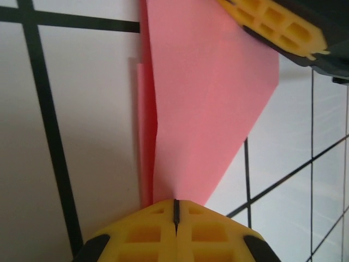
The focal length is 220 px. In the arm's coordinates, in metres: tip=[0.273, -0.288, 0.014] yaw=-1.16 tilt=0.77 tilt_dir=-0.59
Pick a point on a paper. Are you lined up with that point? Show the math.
Paper: pixel (207, 98)
Where the gripper would land if it went straight down: (168, 206)
Offset right in the image ≈ 0.023 m
Offset up in the image ≈ 0.050 m
Image right, in the arm's axes = (cos(yaw), sin(yaw)) = (cos(-1.16), sin(-1.16)) = (0.399, -0.917)
Image up, in the arm's axes = (-sin(yaw), cos(yaw)) = (0.917, 0.399)
Move = offset right × image right + offset up × image up = 0.023 × (0.399, -0.917) + 0.050 × (0.917, 0.399) = (0.055, -0.001) m
New position = tip + move = (0.273, -0.288) + (0.055, -0.001) = (0.328, -0.289) m
Length of the move = √(0.055² + (-0.001)²) = 0.055 m
Lined up (within 0.02 m)? 0.055 ≥ 0.02, so no
